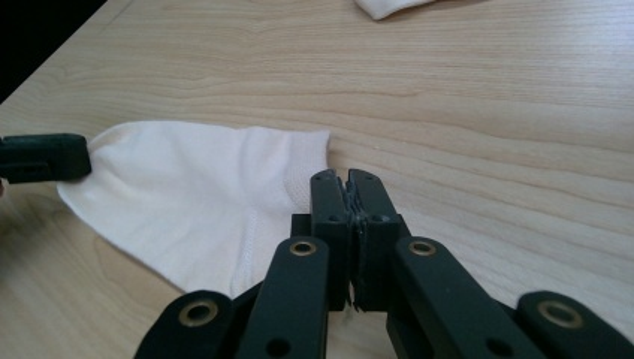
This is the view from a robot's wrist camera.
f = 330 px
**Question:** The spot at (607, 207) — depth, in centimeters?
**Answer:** 10.3 centimeters

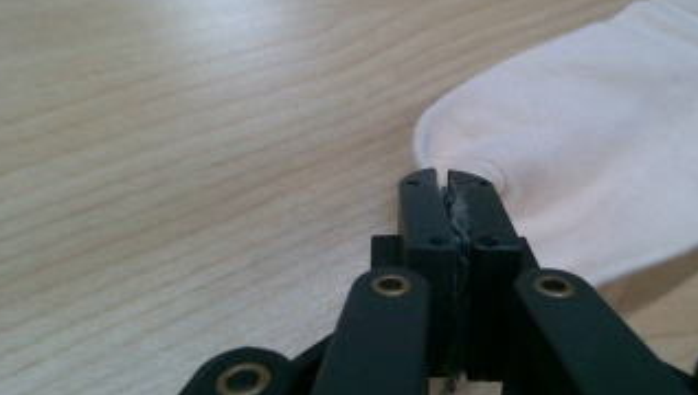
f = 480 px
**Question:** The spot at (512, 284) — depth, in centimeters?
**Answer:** 7.2 centimeters

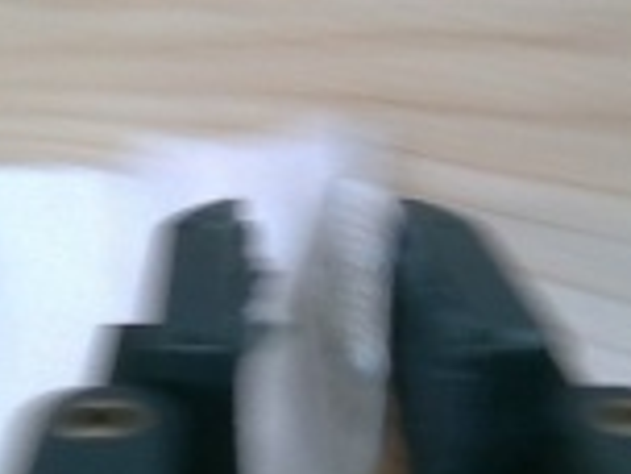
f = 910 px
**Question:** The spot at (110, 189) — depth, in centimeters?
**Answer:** 16.9 centimeters

